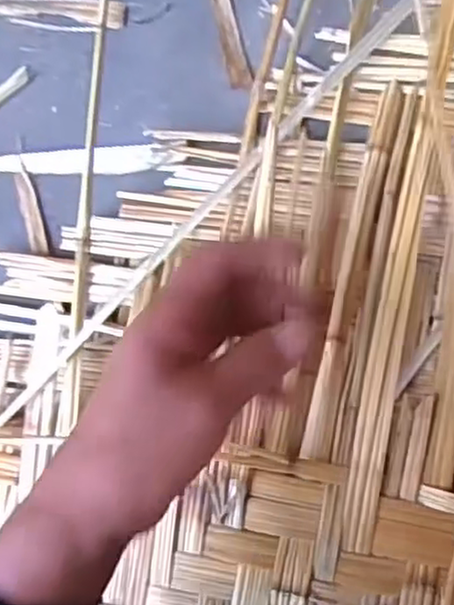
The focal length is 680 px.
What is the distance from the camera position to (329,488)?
40.3cm

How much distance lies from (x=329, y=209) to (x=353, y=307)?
6.8cm

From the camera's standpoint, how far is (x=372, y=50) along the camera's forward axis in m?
0.461

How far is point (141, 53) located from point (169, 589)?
367 mm

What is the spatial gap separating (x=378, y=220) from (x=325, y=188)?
0.129ft

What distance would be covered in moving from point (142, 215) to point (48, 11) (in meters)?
0.171

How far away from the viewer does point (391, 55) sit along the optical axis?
466 mm

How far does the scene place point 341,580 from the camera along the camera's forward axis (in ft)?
1.294

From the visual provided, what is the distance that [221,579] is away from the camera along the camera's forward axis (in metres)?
0.414

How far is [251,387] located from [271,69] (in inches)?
10.21

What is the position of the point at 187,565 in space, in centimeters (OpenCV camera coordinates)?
(-2.5, 16.6, 42.0)

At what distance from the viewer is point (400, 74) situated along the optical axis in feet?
1.521

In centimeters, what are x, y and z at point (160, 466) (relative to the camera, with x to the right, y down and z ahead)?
(-2.6, 6.5, 27.0)

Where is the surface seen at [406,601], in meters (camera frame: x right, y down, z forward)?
(0.107, 0.180, 0.383)

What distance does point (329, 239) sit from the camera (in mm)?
451

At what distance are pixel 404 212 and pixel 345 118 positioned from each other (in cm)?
9.5

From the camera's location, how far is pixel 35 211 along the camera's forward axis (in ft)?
1.692

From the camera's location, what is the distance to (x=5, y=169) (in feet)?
1.721
